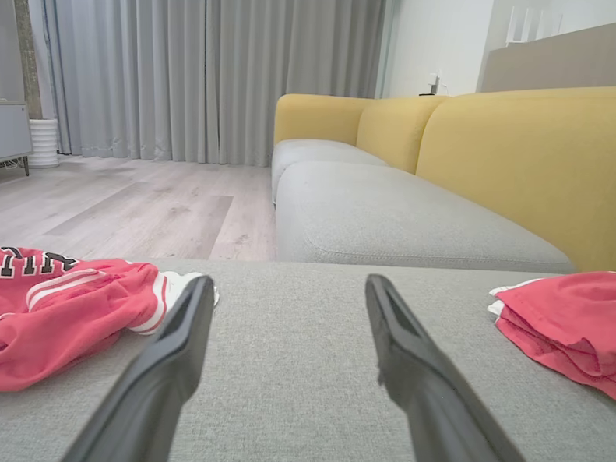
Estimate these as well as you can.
Find the depth of the point at [127, 181].
Answer:
269 cm
The point at [580, 42] — depth?
Answer:
130 cm
In the actual world, the point at [200, 160] is how far from the point at [288, 135]?
Answer:
121 cm
From where the camera sits, does the point at [529, 436] lie nearer than the point at [200, 160]? Yes or no?
Answer:
yes
Which object, the point at [113, 285] or the point at [43, 189], has more distance to the camera?
Answer:
the point at [43, 189]
Tell me the distance from the viewpoint to the point at [288, 135].
Answer:
298 cm
Any idea how far the point at [127, 181] is from the point at [113, 285]?
Answer:
268 cm
